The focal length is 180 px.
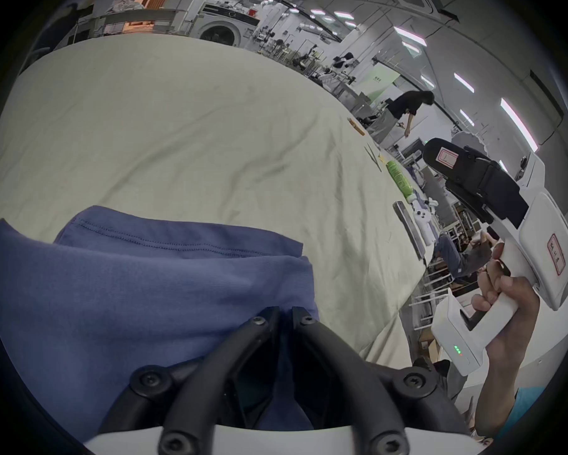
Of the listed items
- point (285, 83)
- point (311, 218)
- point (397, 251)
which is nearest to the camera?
point (311, 218)

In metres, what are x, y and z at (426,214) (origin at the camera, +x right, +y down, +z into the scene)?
(0.501, -0.047, 0.491)

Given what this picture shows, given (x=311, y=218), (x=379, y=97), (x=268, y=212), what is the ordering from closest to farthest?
1. (x=268, y=212)
2. (x=311, y=218)
3. (x=379, y=97)

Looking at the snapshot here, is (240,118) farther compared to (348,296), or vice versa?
(240,118)

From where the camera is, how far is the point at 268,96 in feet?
1.020

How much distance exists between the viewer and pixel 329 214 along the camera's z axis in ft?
0.711

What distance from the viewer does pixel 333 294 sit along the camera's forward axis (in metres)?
0.168

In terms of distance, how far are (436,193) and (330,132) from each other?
3404 millimetres

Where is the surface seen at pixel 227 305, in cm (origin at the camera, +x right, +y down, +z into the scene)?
(-3.1, 4.3, 8.9)

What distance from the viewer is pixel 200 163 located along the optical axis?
0.482ft

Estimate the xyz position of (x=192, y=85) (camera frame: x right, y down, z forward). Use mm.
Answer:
(-145, -226, 198)

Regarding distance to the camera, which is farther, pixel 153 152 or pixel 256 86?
pixel 256 86

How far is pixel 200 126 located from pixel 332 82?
5522 mm

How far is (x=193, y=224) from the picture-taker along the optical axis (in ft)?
0.388

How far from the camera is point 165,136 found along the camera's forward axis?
0.446 ft

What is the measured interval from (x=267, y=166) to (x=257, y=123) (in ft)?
0.307

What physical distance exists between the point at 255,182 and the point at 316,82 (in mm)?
5104

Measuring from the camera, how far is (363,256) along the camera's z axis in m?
0.219

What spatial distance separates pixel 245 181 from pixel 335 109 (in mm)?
724

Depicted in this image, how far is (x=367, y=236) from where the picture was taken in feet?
0.804

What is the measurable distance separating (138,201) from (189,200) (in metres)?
0.042

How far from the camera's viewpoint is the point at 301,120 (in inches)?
12.88
